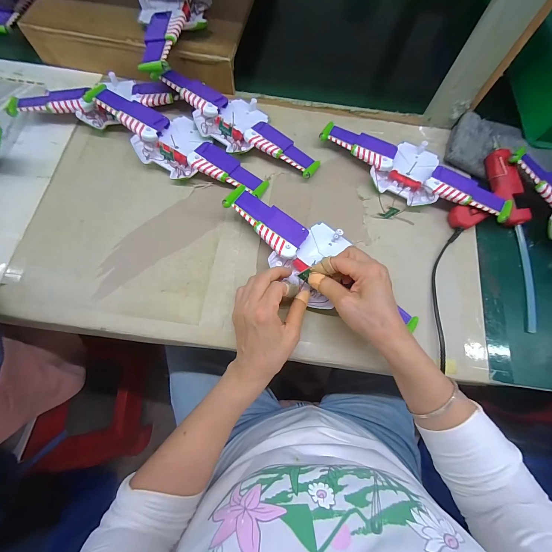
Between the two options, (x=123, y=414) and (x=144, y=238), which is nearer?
(x=144, y=238)

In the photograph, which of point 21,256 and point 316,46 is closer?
point 21,256

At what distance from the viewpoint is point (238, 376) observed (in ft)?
0.990

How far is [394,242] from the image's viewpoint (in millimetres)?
407

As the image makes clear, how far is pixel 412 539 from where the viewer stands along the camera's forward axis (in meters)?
0.171

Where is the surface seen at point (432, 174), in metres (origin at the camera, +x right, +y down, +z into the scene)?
(0.237, -0.154, 0.415)

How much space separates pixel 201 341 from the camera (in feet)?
1.126

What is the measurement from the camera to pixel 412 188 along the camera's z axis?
1.369ft

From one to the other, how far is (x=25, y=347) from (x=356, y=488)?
1.770 feet

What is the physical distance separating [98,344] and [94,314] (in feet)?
1.393

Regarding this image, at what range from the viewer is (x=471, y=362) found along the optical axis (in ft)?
1.162

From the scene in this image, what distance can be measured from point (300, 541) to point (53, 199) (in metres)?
0.513

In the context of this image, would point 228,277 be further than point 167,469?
Yes

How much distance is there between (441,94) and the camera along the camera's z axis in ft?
1.422

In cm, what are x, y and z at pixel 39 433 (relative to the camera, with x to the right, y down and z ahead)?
(-49.1, 32.8, 57.0)

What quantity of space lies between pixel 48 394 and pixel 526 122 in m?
0.938

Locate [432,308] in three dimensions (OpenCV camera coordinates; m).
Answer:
(0.211, 0.044, 0.370)

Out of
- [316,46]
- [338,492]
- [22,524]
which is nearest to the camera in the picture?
[338,492]

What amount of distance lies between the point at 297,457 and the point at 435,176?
1.373ft

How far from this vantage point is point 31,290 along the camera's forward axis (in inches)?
14.20

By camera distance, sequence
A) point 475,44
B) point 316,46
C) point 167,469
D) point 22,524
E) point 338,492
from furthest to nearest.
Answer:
1. point 316,46
2. point 22,524
3. point 475,44
4. point 167,469
5. point 338,492

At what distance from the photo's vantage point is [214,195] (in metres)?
0.425

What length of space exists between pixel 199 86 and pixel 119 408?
0.824 m
